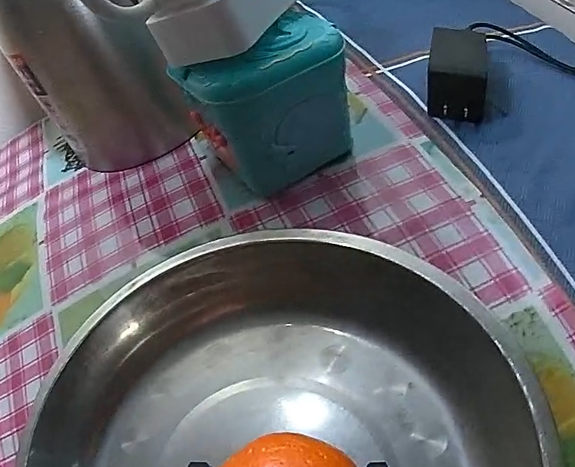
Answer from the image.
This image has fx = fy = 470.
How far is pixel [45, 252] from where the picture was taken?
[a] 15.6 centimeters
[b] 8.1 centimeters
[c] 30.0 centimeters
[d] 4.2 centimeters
[c] 30.0 centimeters
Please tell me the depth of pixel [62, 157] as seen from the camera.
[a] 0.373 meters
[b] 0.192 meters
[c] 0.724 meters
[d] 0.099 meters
[a] 0.373 meters
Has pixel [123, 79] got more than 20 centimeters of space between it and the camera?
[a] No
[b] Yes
[b] Yes
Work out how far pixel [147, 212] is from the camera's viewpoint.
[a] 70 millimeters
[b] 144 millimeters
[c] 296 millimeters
[c] 296 millimeters
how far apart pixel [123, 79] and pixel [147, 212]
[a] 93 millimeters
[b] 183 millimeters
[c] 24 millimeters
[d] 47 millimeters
[a] 93 millimeters
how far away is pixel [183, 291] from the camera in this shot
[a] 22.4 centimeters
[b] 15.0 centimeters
[a] 22.4 centimeters
